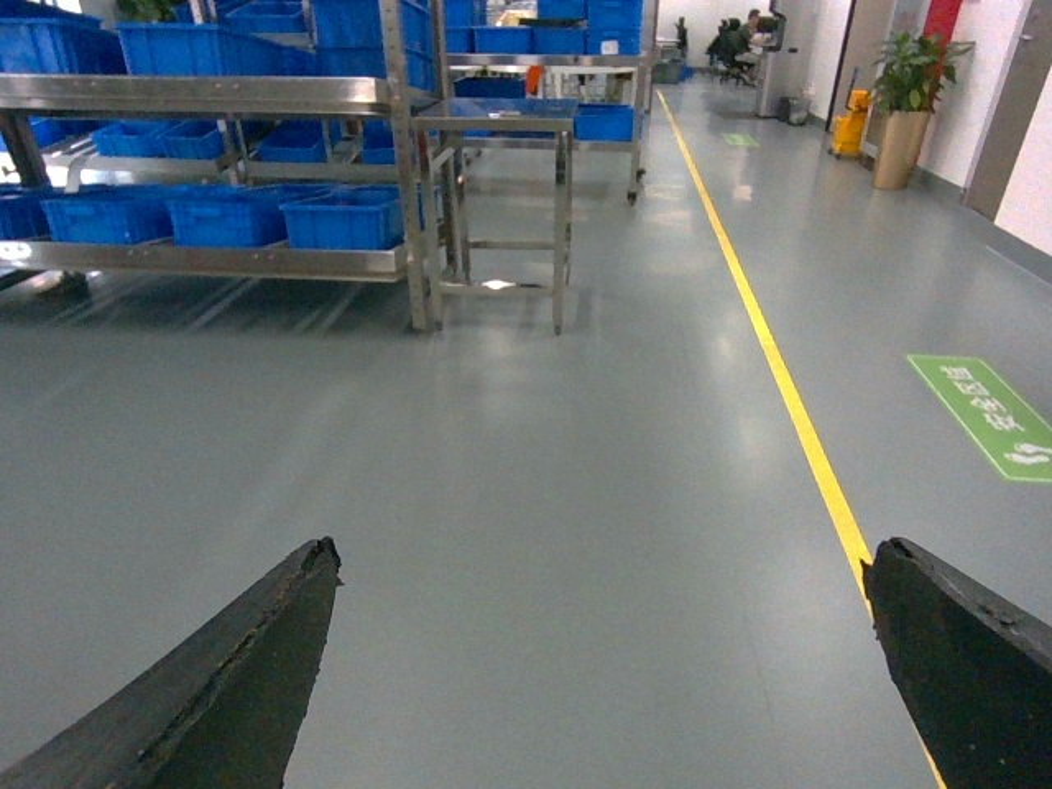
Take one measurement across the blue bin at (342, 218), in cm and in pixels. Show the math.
Physical size ≈ 39.1 cm
Endpoints: (286, 218), (401, 218)
Size in pixels = 401 - 286 = 115 px
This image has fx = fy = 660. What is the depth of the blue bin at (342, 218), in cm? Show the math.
Depth = focal length × physical size / size in pixels = 660 × 39.1 / 115 = 224.4 cm
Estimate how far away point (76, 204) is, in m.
2.290
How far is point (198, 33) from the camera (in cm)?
201.8
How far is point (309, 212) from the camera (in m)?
2.241
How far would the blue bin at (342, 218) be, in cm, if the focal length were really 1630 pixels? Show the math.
Depth = focal length × physical size / size in pixels = 1630 × 39.1 / 115 = 554.2 cm
